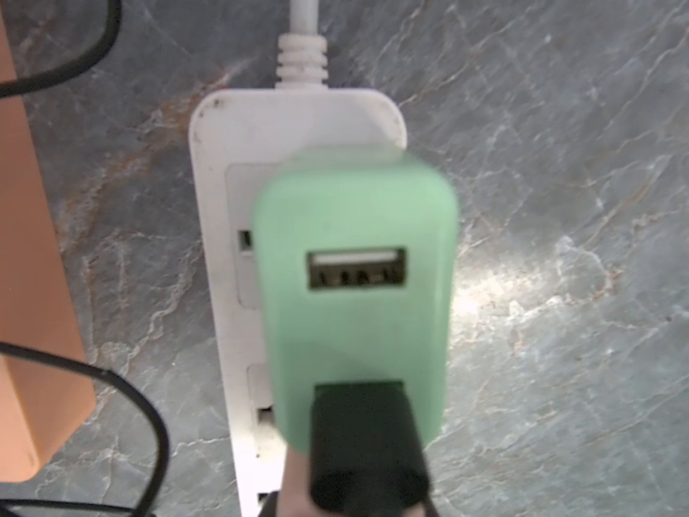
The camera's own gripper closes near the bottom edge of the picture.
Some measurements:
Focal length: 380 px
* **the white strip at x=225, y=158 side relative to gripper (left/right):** left
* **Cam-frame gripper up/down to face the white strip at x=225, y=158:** up
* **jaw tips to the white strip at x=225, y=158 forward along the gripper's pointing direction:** 2.6 cm
